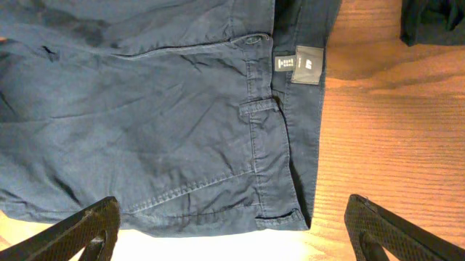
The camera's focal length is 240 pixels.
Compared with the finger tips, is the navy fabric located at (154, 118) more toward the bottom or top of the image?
Top.
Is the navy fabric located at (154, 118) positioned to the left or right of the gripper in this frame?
Left.
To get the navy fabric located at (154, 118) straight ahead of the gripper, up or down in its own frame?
Down.
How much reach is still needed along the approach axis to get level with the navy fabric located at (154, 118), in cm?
~20.3 centimetres.
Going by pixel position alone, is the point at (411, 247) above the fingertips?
No.
